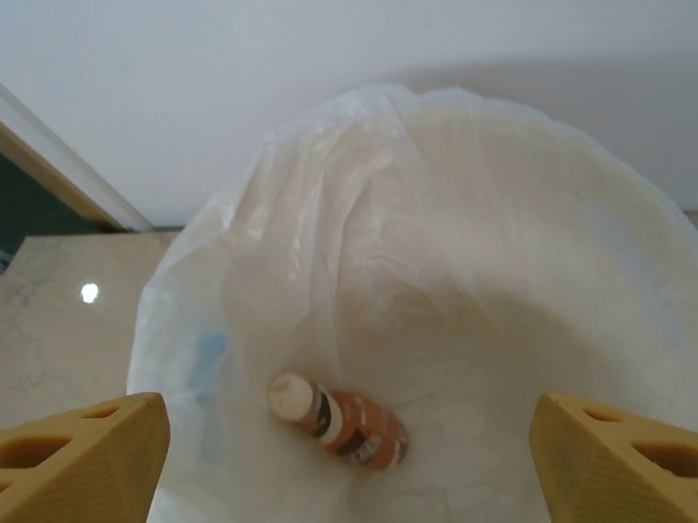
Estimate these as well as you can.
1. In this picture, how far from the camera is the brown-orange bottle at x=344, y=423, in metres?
0.351 metres
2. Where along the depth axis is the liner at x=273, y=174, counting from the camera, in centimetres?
27.1 centimetres
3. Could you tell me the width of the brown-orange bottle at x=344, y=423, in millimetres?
50 millimetres
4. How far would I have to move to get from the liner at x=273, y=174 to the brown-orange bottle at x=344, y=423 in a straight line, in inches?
8.2 inches
